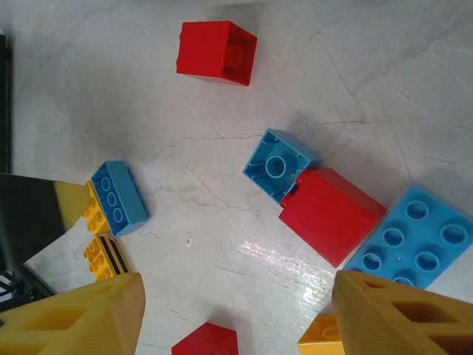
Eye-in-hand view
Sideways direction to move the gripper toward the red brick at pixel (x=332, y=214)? Right.
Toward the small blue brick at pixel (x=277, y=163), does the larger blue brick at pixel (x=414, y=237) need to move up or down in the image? Up.
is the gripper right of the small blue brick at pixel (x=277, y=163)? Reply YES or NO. NO.
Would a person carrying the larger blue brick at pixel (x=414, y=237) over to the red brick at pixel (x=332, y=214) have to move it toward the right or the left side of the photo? Left.
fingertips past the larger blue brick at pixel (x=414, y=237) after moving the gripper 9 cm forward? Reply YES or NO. YES.
